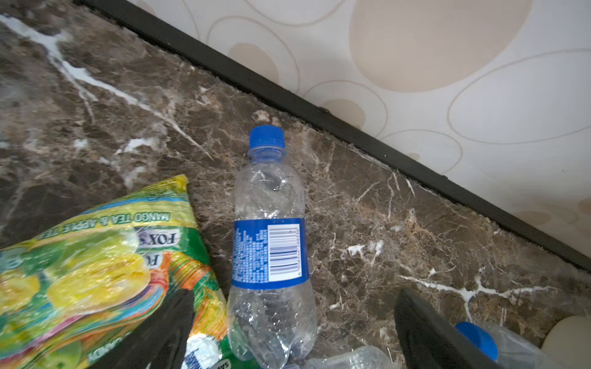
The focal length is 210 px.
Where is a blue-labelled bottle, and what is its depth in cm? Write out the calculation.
Location: (271, 305)
Edge pixels: (233, 248), (306, 246)
Size in the image = √((306 − 233)² + (248 − 246)²) = 73 px
Actual size ≈ 5.1 cm
Distance = focal length × actual size ÷ size in the image = 210 × 5.1 ÷ 73 = 14.7 cm
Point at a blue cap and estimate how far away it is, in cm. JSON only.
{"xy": [475, 333], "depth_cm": 20.3}
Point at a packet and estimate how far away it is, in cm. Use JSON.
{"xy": [87, 278], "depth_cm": 12.8}
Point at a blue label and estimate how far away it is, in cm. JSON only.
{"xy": [269, 265], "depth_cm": 13.5}
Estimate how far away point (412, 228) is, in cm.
23.9
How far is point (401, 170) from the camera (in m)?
0.26
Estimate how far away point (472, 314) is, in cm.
24.8
